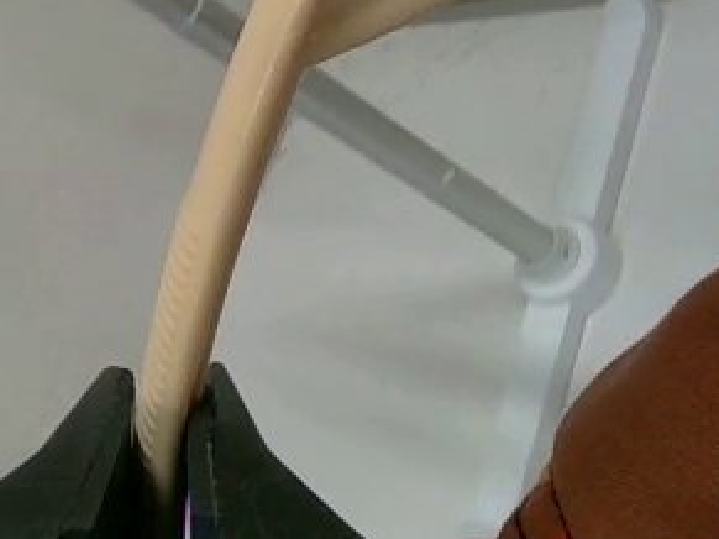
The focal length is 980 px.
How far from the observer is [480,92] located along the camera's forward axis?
29.71 inches

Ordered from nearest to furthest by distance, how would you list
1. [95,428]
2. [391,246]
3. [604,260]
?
[95,428], [604,260], [391,246]

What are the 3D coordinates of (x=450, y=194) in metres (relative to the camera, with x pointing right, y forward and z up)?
(0.047, 0.530, 0.040)

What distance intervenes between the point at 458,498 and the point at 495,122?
0.27 meters

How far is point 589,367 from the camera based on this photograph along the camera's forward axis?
0.59m

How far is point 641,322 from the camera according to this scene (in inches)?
23.00

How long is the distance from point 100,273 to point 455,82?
0.34 meters

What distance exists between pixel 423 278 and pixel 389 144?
0.780ft

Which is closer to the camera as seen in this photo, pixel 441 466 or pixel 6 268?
pixel 441 466

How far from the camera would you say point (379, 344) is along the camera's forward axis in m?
0.72

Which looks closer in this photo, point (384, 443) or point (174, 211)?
point (384, 443)

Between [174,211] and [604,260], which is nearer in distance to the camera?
[604,260]

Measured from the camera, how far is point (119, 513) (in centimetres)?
8.6

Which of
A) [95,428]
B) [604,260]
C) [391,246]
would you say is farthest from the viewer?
[391,246]

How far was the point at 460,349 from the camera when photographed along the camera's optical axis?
0.67m

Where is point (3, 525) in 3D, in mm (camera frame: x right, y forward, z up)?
(-31, 82, -22)

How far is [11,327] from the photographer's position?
0.79 meters

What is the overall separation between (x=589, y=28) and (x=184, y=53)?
0.34 m

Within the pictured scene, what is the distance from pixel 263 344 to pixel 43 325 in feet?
0.62

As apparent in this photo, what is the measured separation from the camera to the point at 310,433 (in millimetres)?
740

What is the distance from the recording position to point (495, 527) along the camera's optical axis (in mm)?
578

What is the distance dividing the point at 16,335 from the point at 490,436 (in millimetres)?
406

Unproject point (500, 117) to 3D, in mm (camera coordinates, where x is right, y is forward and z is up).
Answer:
(99, 729, 110)
